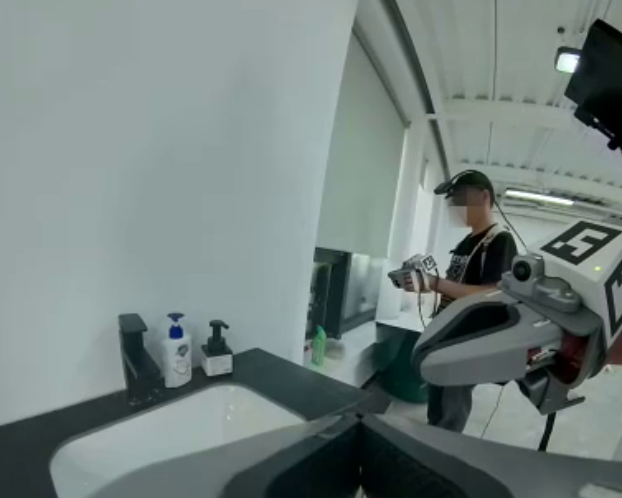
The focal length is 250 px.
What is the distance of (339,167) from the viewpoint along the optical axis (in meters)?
1.43

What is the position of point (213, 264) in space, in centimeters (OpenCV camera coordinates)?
(-25.6, 3.6, 65.7)

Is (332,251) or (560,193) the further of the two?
(560,193)

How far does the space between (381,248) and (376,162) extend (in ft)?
2.38

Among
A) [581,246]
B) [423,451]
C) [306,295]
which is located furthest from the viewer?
[306,295]

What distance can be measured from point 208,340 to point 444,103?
9.371 feet

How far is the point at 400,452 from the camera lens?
0.06 meters

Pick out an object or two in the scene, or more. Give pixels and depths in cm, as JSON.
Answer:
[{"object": "faucet", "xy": [134, 357], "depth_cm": 39.3}]

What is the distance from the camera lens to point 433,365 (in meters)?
0.14

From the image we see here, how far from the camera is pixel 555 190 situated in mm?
2826

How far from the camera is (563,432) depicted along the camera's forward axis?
1020 mm

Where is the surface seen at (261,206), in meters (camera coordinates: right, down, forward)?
(-0.150, -0.129, 0.777)

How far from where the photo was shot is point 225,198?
67.3cm

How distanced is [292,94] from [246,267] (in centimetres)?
59.7

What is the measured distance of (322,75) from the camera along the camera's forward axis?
93.4cm

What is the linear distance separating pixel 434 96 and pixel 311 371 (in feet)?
8.16

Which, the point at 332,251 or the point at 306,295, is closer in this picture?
the point at 306,295

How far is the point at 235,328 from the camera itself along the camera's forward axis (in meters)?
0.72
